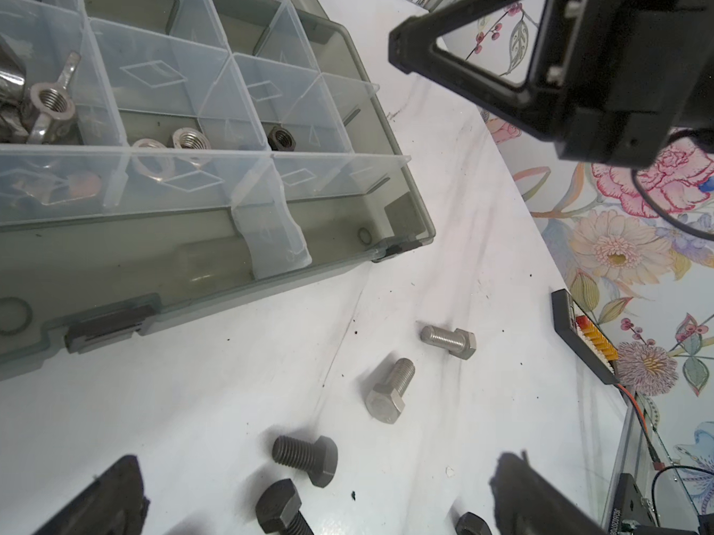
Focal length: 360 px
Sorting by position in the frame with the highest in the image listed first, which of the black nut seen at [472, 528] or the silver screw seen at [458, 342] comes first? the silver screw
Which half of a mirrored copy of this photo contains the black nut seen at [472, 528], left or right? left
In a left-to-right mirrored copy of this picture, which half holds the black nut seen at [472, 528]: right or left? left
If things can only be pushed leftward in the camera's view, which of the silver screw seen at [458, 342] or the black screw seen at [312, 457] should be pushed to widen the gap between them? the black screw
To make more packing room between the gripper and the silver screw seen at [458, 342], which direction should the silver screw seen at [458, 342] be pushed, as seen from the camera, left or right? right
